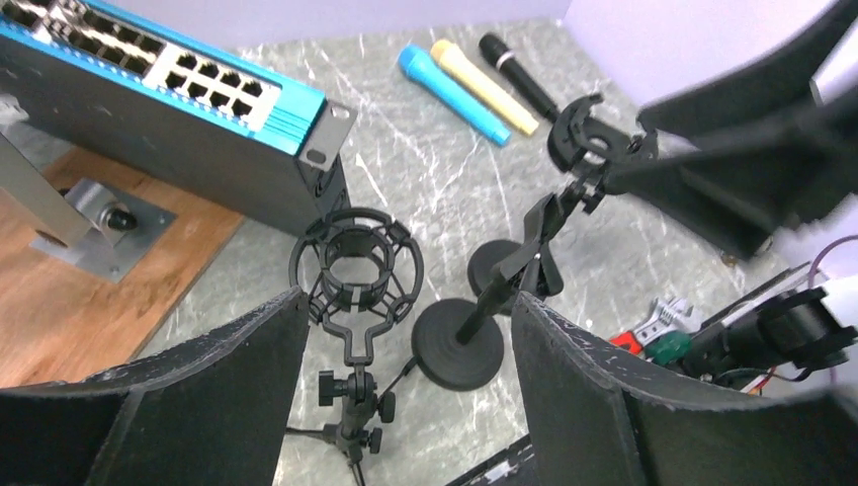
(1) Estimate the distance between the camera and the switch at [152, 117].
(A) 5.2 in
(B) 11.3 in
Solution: B
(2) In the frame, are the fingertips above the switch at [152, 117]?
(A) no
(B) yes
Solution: A
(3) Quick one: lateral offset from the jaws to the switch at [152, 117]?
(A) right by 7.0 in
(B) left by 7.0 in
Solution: B
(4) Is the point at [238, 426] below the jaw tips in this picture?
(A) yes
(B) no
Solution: A
